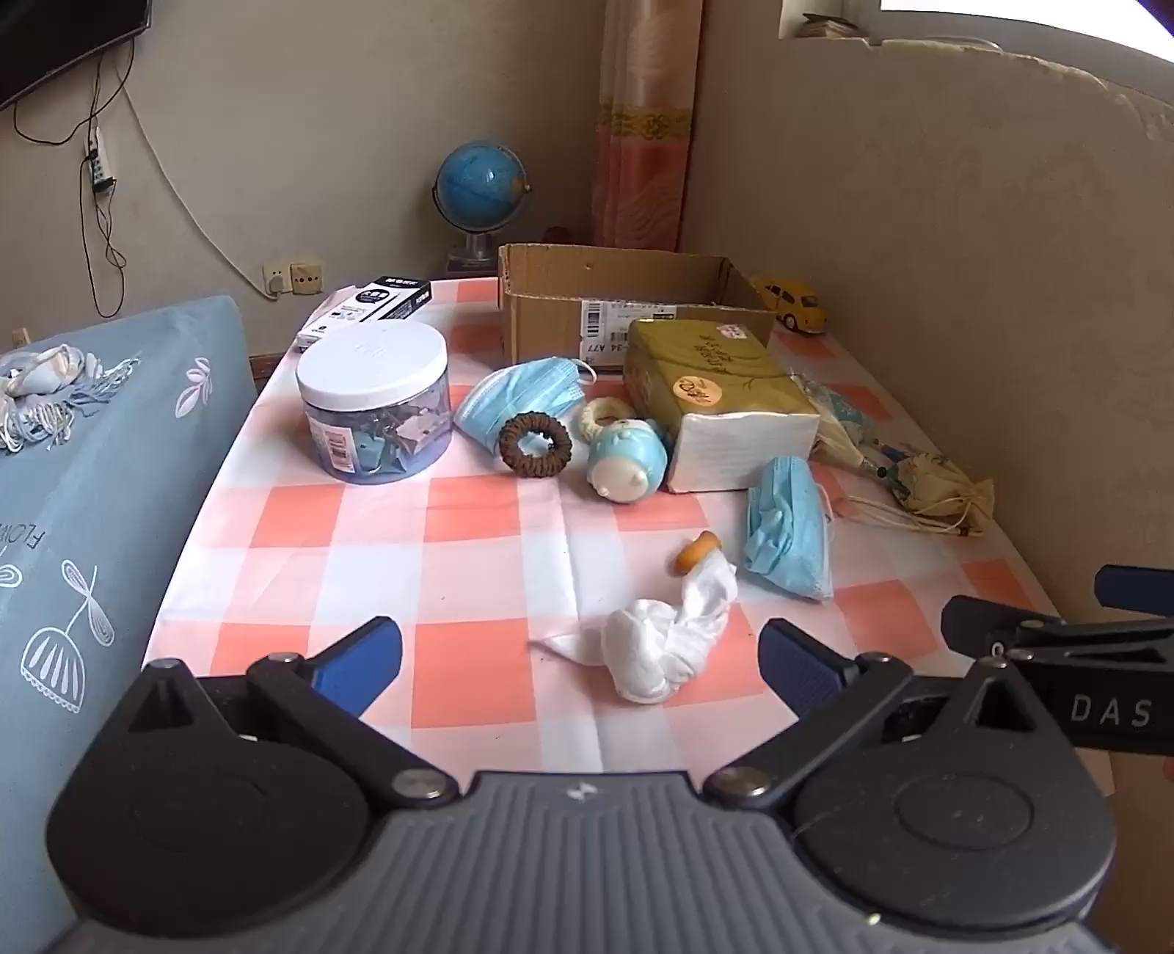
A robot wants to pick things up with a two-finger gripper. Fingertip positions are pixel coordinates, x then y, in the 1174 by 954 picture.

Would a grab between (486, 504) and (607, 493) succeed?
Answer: No

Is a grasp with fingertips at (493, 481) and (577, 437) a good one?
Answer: Yes

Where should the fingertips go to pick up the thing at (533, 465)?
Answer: [[478, 462], [588, 449]]

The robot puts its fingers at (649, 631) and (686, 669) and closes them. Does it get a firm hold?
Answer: No

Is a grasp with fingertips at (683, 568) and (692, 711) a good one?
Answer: Yes

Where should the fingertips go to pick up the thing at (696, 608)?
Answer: [[600, 595], [752, 675]]

